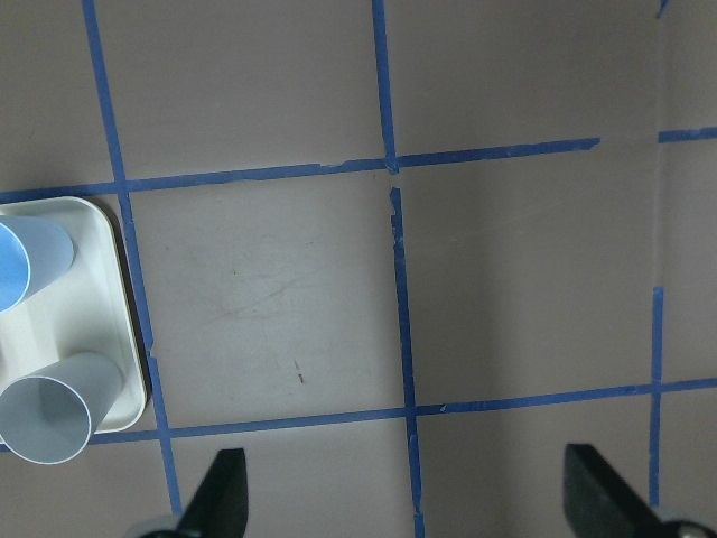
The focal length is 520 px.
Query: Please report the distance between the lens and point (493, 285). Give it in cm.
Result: 48.3 cm
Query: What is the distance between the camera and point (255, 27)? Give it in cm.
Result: 43.4 cm
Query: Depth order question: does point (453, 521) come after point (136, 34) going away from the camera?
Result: yep
